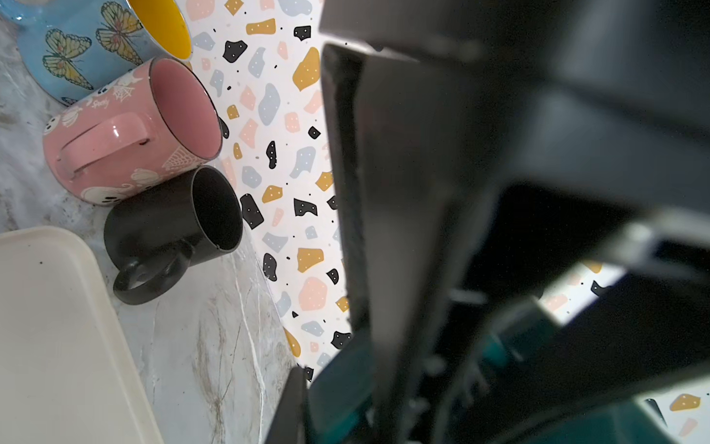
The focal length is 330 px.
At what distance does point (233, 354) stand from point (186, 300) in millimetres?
98

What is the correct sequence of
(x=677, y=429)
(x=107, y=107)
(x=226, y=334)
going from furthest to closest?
(x=677, y=429) → (x=226, y=334) → (x=107, y=107)

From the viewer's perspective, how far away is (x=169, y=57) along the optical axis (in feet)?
0.801

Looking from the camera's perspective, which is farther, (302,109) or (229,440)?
(302,109)

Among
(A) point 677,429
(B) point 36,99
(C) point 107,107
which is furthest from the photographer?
(A) point 677,429

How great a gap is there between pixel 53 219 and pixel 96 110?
89 mm

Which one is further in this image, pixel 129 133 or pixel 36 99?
pixel 36 99

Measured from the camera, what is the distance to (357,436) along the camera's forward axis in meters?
0.071

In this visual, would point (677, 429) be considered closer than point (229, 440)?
No

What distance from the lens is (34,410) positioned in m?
0.195

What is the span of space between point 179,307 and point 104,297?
98mm

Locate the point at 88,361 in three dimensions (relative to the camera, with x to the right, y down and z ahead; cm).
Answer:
(-20.1, 9.8, 23.4)

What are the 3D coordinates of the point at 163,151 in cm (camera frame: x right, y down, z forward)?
(-14.6, -5.0, 23.2)

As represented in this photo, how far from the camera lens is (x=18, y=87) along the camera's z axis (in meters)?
0.230

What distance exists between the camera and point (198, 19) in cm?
49.4

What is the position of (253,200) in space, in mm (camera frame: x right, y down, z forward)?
(-181, -37, 560)

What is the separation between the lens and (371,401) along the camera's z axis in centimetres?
7.7

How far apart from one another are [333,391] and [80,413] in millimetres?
251

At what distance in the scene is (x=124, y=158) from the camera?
23.1cm

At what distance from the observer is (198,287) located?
1.249ft

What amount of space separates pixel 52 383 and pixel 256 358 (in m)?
0.270

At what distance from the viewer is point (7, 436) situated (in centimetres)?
17.9

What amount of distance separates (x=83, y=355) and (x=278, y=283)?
1.204 ft
